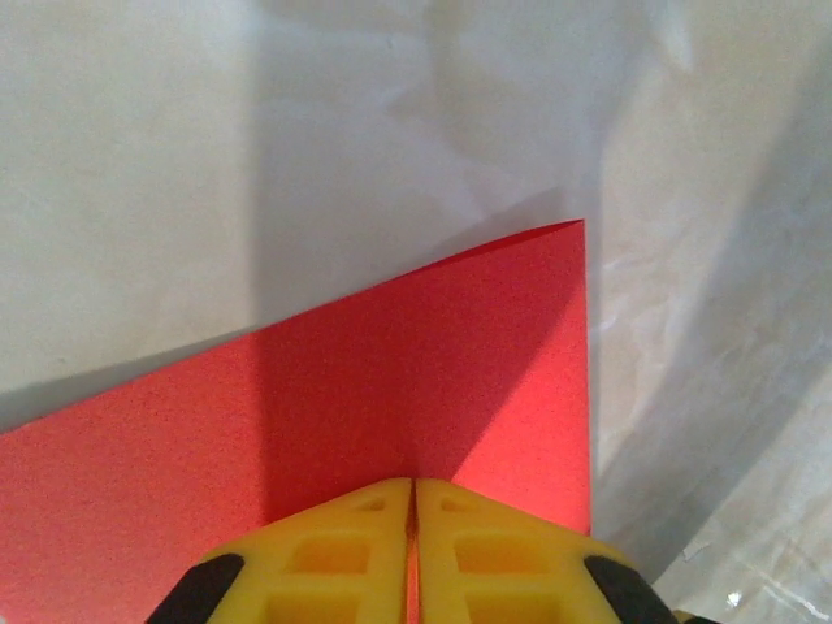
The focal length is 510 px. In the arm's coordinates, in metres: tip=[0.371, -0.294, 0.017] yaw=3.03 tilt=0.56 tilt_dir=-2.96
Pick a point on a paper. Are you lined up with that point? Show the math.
Paper: at (429, 351)
Spot straight below the gripper: (410, 501)
Gap right in the image ≈ 0.002 m
Gap up in the image ≈ 0.029 m
Image right, in the arm's axes = (cos(yaw), sin(yaw)) = (cos(3.03), sin(3.03)) = (-0.994, 0.111)
Image up, in the arm's axes = (-sin(yaw), cos(yaw)) = (-0.111, -0.994)
Move = gap right · image right + gap up · image up = 0.002 · (-0.994, 0.111) + 0.029 · (-0.111, -0.994) = (-0.005, -0.029) m
New position = tip + move = (0.371, -0.294) + (-0.005, -0.029) = (0.366, -0.323) m
Distance to move = √((-0.005)² + (-0.029)²) = 0.029 m
Lined up (within 0.02 m)? 0.029 ≥ 0.02, so no
